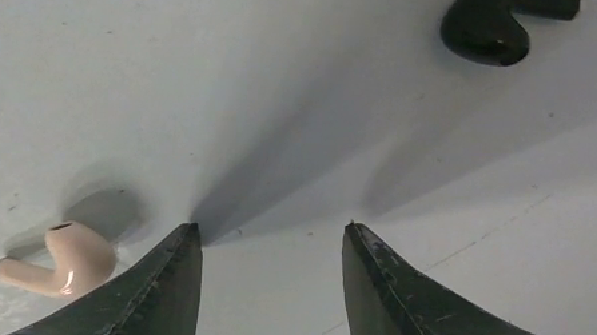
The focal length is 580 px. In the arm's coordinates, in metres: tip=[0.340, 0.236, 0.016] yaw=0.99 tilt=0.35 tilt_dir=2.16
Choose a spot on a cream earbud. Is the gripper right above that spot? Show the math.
Cream earbud: pixel (82, 251)
Going straight down, the gripper lands at: (269, 224)
Error right in the image ≈ -0.047 m
Error up in the image ≈ 0.003 m
Image right, in the arm's axes = (cos(yaw), sin(yaw)) = (cos(0.99), sin(0.99)) = (0.549, 0.836)
Image up, in the arm's axes = (-sin(yaw), cos(yaw)) = (-0.836, 0.549)
Move = error right × image right + error up × image up = -0.047 × (0.549, 0.836) + 0.003 × (-0.836, 0.549) = (-0.028, -0.038) m
Goal = tip + move = (0.340, 0.236) + (-0.028, -0.038) = (0.312, 0.198) m
Length of the move = √((-0.028)² + (-0.038)²) = 0.047 m
Lined up (within 0.02 m)? 0.047 ≥ 0.02, so no
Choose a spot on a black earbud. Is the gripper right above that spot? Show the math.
Black earbud: pixel (482, 34)
Going straight down, the gripper lands at: (269, 224)
Error right in the image ≈ 0.042 m
Error up in the image ≈ 0.054 m
Image right, in the arm's axes = (cos(yaw), sin(yaw)) = (cos(0.99), sin(0.99)) = (0.549, 0.836)
Image up, in the arm's axes = (-sin(yaw), cos(yaw)) = (-0.836, 0.549)
Move = error right × image right + error up × image up = 0.042 × (0.549, 0.836) + 0.054 × (-0.836, 0.549) = (-0.022, 0.065) m
Goal = tip + move = (0.340, 0.236) + (-0.022, 0.065) = (0.318, 0.301) m
Length of the move = √((-0.022)² + 0.065²) = 0.069 m
Lined up (within 0.02 m)? 0.069 ≥ 0.02, so no
